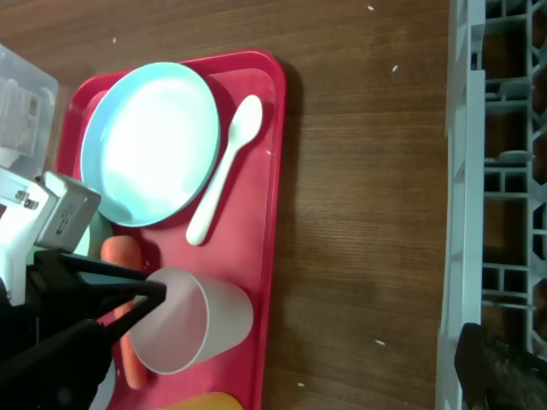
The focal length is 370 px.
Input: Which way is the red tray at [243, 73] from the hand, and how far along each of the hand's axes? (in inches) Reply in plain English.
Output: Head 1.6 inches left, 1.4 inches up and 13.4 inches forward.
Input: In which lateral direction, left or right, does the pink cup sit relative to the gripper? Reply in plain English.
Output: The pink cup? left.
Input: How far is the carrot from my fingertips? (in inches) Reply in plain English.
Output: I'd put it at 12.2 inches.
Input: Does the TCP fall short of the pink cup after 4.6 inches along its heading? Return a boolean.
Output: true
